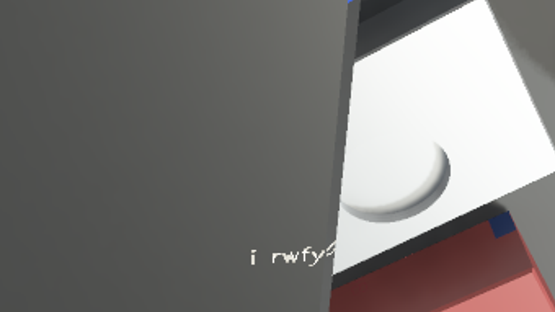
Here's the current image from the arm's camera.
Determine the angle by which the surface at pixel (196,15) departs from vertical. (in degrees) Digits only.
90

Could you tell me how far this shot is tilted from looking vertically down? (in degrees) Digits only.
40

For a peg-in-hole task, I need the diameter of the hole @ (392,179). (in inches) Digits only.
1.1

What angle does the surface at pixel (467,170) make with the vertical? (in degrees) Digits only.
90

